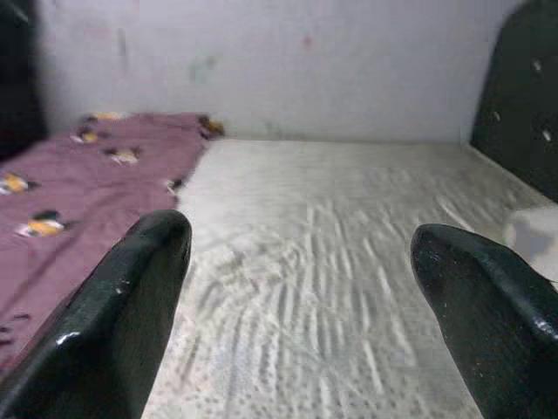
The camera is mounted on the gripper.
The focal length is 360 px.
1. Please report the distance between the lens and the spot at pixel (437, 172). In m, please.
1.183
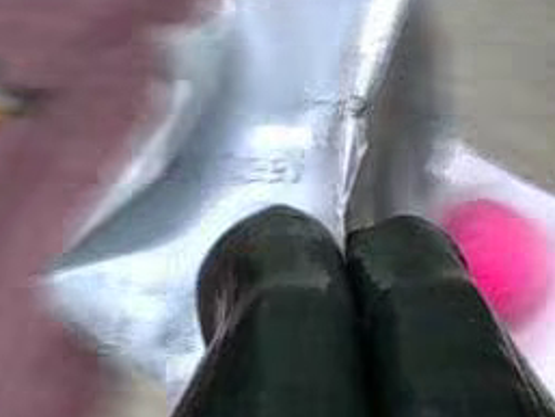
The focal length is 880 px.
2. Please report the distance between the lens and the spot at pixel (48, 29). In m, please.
0.823
